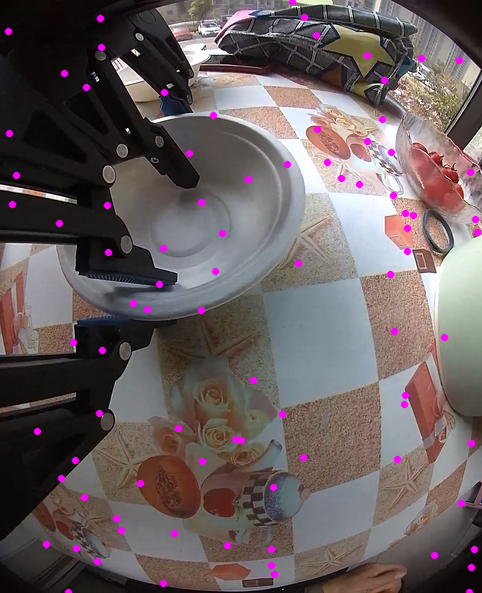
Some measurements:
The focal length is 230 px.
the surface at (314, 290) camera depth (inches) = 5.2
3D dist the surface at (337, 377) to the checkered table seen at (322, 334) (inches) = 1.1
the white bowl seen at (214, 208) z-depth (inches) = 5.6
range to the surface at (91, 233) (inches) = 2.3
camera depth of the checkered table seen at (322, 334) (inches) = 5.0
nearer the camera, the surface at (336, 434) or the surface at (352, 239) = surface at (336, 434)
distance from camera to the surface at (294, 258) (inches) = 5.4
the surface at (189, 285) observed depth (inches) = 5.0
